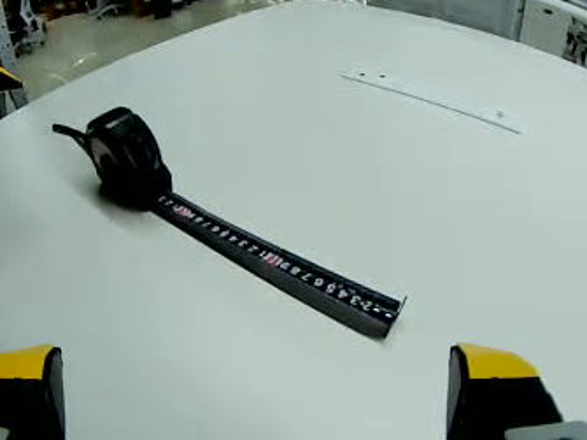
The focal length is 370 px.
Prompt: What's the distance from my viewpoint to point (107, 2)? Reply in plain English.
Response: In camera coordinates, point (107, 2) has a depth of 4023 mm.

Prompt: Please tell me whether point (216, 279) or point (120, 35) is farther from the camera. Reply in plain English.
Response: Measured from the camera, the farther of point (216, 279) and point (120, 35) is point (120, 35).

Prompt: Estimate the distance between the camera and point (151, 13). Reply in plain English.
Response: The photo places point (151, 13) at a depth of 3873 mm.

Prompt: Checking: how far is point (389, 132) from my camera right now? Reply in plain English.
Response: In this image, the depth of point (389, 132) is roughly 435 mm.

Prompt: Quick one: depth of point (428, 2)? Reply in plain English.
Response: Seen from the camera, point (428, 2) lies at a depth of 947 mm.

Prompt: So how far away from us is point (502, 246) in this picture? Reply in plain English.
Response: Seen from the camera, point (502, 246) lies at a depth of 301 mm.

